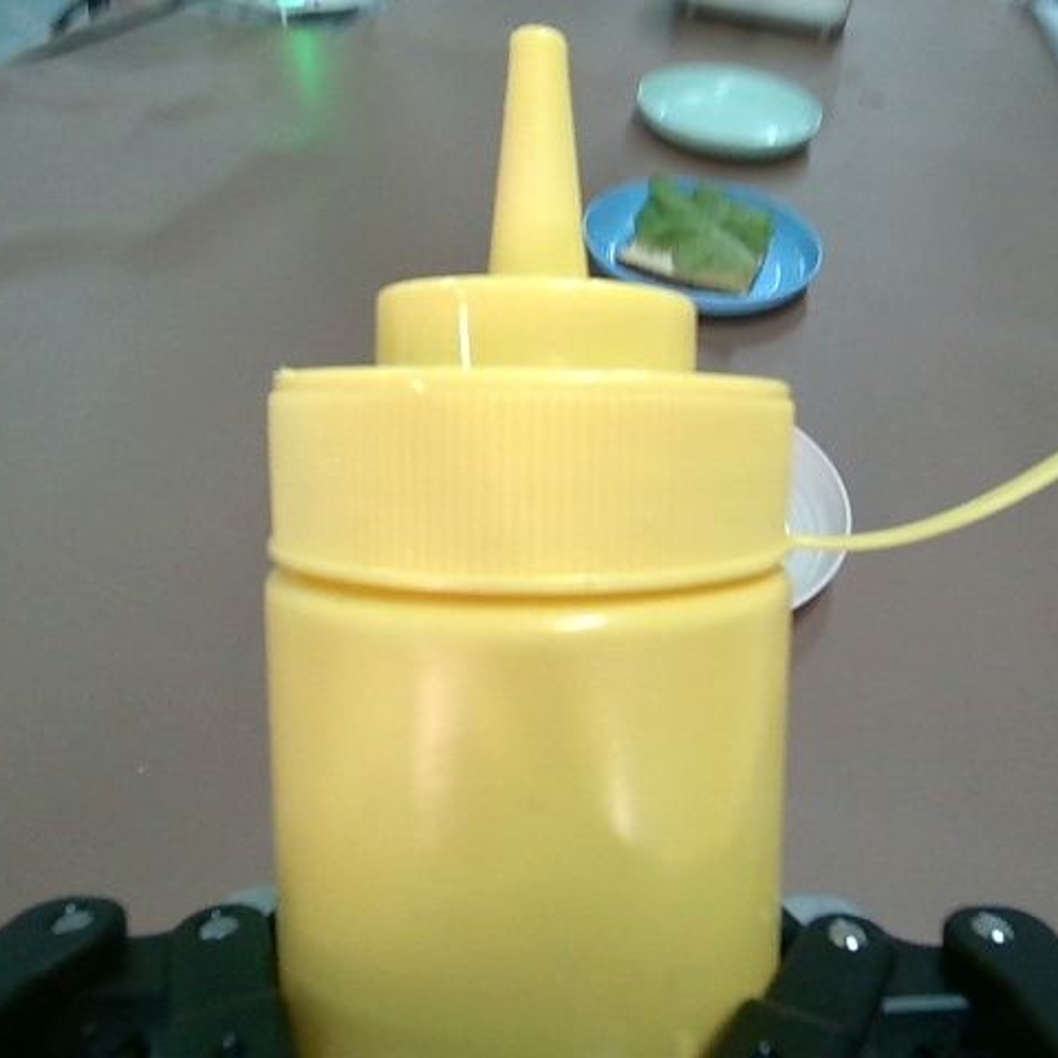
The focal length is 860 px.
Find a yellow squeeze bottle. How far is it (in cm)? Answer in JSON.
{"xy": [527, 596], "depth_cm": 7.7}
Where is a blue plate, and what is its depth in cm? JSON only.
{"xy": [796, 252], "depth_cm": 70.8}
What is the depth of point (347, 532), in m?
0.08
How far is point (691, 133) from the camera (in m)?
0.86
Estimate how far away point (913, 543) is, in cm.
51.1
